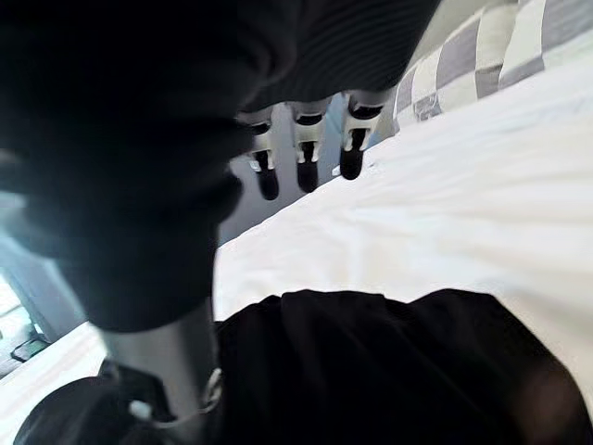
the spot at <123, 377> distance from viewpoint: 0.07 m
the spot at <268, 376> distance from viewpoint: 0.12 m
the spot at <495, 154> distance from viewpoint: 0.48 m
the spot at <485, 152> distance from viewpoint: 0.51 m
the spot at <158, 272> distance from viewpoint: 0.06 m
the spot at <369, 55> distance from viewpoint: 0.08 m
